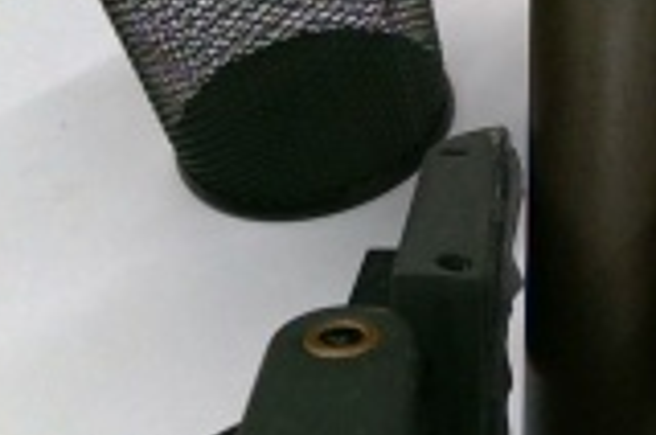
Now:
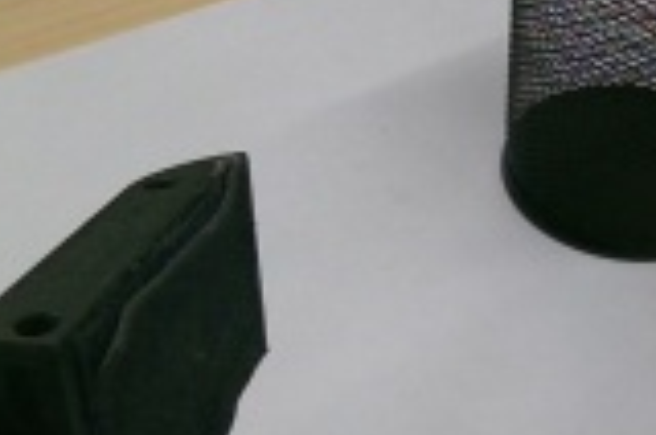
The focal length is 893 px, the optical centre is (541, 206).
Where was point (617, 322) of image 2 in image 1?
[269, 289]
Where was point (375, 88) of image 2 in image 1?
[66, 80]
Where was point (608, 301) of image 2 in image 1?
[266, 267]
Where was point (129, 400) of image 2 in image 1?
on the gripper
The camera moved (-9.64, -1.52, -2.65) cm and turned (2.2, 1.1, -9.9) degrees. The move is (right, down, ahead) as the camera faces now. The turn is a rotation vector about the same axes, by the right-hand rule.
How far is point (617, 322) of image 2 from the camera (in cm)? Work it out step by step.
Match in image 1: (269, 289)
Lens distortion: small
Corrected for the turn = (269, 289) rotated by (-2.2, -1.1, 9.9) degrees = (236, 274)
Parallax in x = 236 - 617 = -381 px
Pixels from centre = 236 - 541 = -305 px
Depth = (focal length × move right - pixels from centre × move ahead) / parallax = (893 × (-9.64) - (-305) × (-2.65)) / (-381) = (-8608.52 - 808.25) / (-381) = -9416.77 / (-381) = 24.7 cm
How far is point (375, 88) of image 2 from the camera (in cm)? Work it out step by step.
Match in image 1: (66, 80)
Lens distortion: small
Corrected for the turn = (66, 80) rotated by (-2.2, -1.1, 9.9) degrees = (73, 32)
Parallax in x = 73 - 375 = -302 px
Pixels from centre = 73 - 541 = -468 px
Depth = (focal length × move right - pixels from centre × move ahead) / parallax = (893 × (-9.64) - (-468) × (-2.65)) / (-302) = (-8608.52 - 1240.2) / (-302) = -9848.72 / (-302) = 32.6 cm
